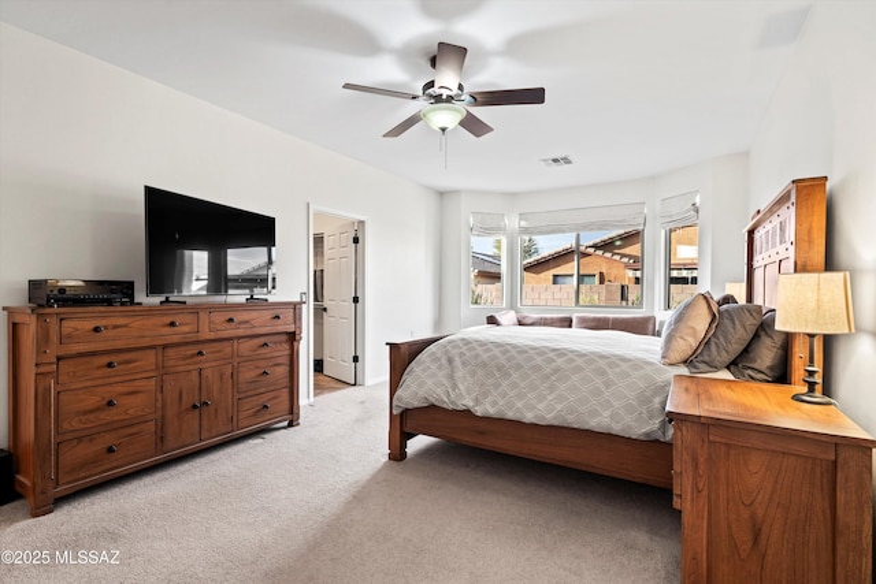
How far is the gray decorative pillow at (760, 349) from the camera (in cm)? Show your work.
Edge pixels: (769, 309), (769, 382)
Actual span ≈ 36.2 cm
Apparent span = 382 - 309 = 73 px
Focal length ≈ 430 px
Depth = focal length × actual span / apparent span = 430 × 36.2 / 73 = 213.2 cm
